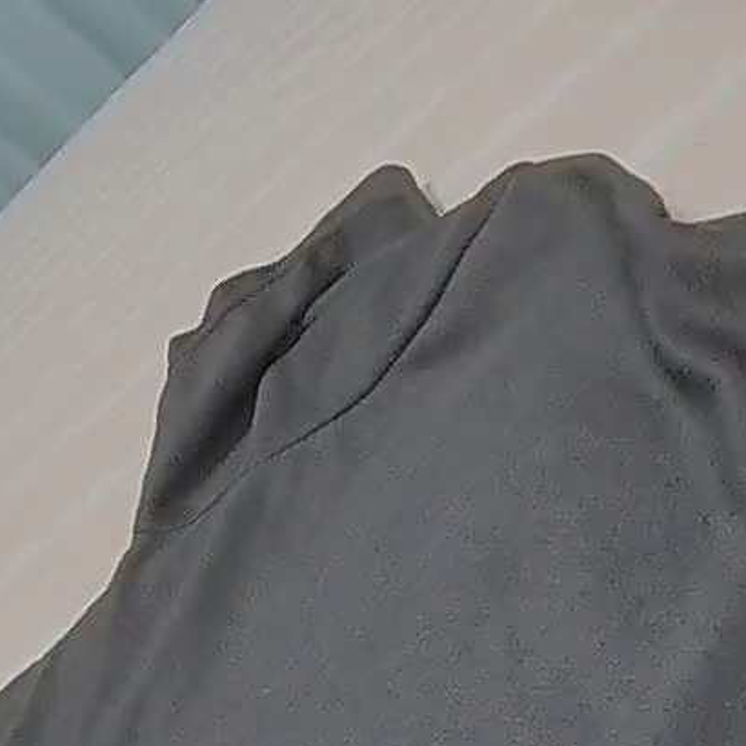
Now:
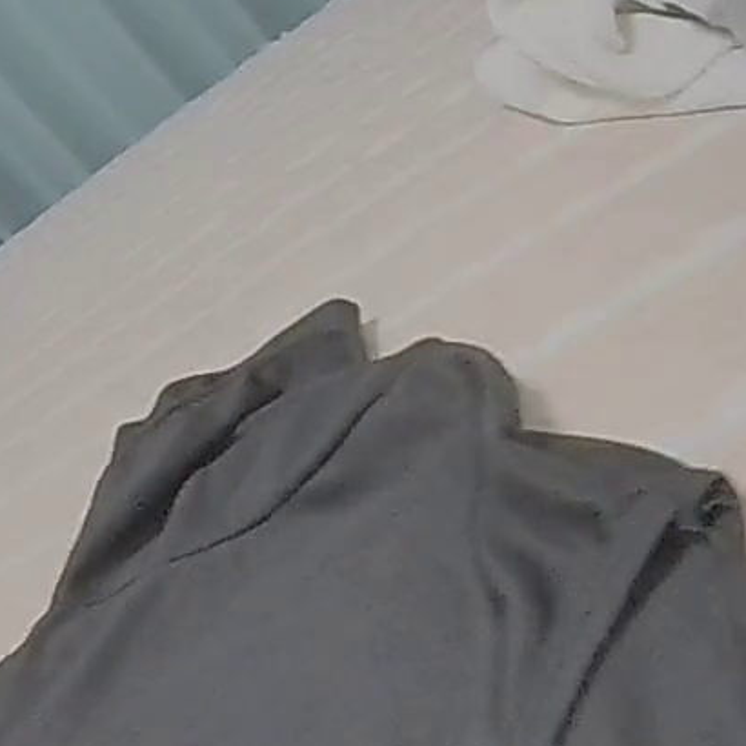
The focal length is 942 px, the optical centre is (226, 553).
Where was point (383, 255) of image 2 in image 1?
[410, 131]
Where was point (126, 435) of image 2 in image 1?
[181, 348]
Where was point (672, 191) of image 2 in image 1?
out of view
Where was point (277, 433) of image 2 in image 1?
[359, 305]
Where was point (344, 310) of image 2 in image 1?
[396, 175]
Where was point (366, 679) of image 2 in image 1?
[559, 509]
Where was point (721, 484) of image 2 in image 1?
out of view
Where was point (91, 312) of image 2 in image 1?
[87, 272]
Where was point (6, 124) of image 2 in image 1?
out of view
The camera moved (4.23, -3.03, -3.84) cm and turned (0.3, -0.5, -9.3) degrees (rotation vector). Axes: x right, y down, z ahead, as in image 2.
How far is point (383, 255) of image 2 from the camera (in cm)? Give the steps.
Match in image 1: (410, 131)
Lens distortion: too large to triangulate
Depth ≈ 43.8 cm
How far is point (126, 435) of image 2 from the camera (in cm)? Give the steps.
Match in image 1: (181, 348)
Lens distortion: small
Without the rotation = (181, 348) rotated by (-0.3, 0.5, 9.3) degrees = (223, 349)
Parallax in x = 223 − 126 = 97 px
Pixels from centre = 223 − 226 = -3 px
Depth = (focal length × move right − pixels from centre × move ahead) / parallax = (942 × 4.23 − (-3) × (-3.84)) / 97 = (3984.66 − 11.52) / 97 = 3973.14 / 97 = 41.0 cm
